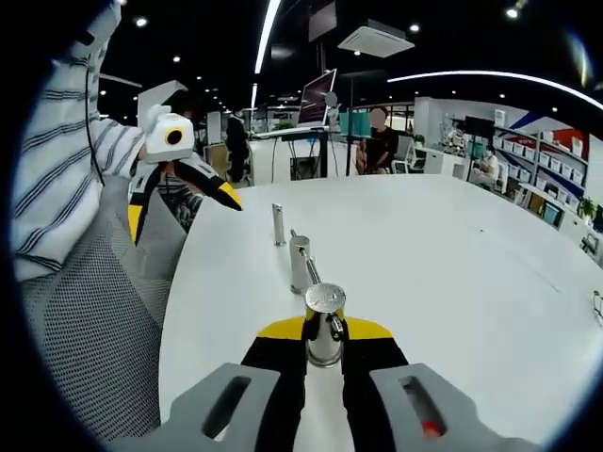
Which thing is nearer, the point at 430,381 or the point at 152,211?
the point at 430,381

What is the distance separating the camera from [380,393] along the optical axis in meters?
0.044

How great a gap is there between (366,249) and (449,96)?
628.2 centimetres

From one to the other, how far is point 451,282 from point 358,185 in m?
0.437

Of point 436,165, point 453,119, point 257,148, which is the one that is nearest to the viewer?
point 257,148

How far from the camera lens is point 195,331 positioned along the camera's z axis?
156 mm

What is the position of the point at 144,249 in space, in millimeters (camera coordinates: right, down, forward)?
(-264, 29, 227)

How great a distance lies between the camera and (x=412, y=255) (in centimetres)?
27.3

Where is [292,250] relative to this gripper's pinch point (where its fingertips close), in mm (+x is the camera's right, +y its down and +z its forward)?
(-25, -42, 66)

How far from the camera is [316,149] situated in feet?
6.612

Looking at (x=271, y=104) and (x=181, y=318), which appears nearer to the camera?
(x=181, y=318)

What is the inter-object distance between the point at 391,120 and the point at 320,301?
248.84 inches

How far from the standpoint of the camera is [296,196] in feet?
1.655

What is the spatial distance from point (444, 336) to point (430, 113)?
6.226m

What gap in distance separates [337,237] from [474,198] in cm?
62.4

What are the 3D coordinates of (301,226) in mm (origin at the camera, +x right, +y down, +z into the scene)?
(-24, -7, 357)

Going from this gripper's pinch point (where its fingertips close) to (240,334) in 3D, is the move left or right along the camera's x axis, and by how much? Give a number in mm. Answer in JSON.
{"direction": "left", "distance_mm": 74}

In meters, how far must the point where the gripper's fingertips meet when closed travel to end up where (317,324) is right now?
0.040

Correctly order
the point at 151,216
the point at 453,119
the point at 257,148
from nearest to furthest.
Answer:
the point at 151,216
the point at 257,148
the point at 453,119

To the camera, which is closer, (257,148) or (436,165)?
(257,148)

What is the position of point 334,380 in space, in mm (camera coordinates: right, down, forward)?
(16, 118, 125)

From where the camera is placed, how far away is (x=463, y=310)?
17.2 centimetres

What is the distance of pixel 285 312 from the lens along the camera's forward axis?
0.625ft

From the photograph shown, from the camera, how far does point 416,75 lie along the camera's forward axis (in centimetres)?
316.3

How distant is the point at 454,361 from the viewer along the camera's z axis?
0.121 m

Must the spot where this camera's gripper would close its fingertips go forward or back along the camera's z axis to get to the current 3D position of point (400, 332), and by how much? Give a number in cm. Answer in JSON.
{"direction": "forward", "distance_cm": 3.6}

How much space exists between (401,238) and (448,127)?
582.7cm
